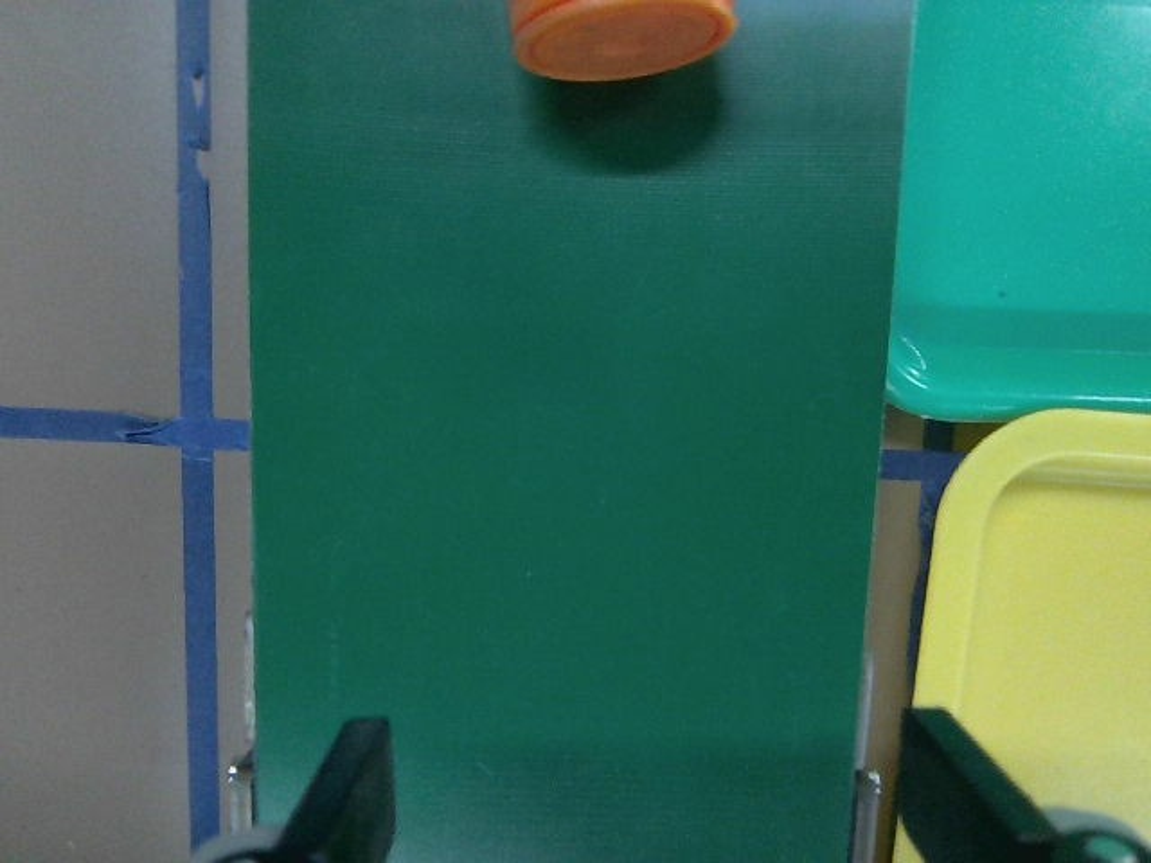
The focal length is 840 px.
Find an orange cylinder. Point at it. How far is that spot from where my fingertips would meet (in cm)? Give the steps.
Where the fingertips would meet: at (640, 732), depth ≈ 16.0 cm
Orange cylinder: at (569, 40), depth ≈ 16.3 cm
Forward = object depth - fingertip depth = 16.3 - 16.0 = 0.3 cm
Right of the fingertips ≈ -1.4 cm
Down from the fingertips ≈ -13.4 cm
Straight-line distance = √(forward² + right² + down²) = √(0.3² + (-1.4)² + (-13.4)²) = 13.5 cm
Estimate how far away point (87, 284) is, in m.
0.260
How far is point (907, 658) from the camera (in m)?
0.277
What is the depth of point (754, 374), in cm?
19.6
